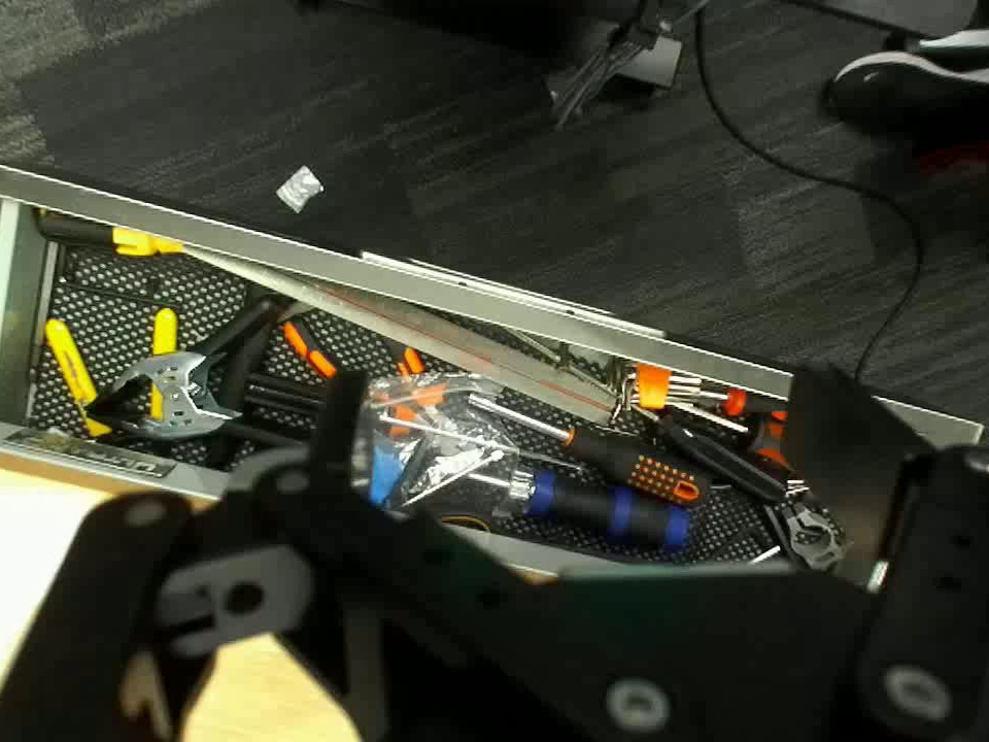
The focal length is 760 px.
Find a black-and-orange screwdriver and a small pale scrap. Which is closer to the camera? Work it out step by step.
Black-and-orange screwdriver: pixel (633, 462), depth ≈ 54.9 cm
Small pale scrap: pixel (303, 183), depth ≈ 129.6 cm
Depths: 54.9 < 129.6
Answer: black-and-orange screwdriver
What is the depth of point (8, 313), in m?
0.481
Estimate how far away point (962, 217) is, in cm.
134.7
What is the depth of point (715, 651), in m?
0.080
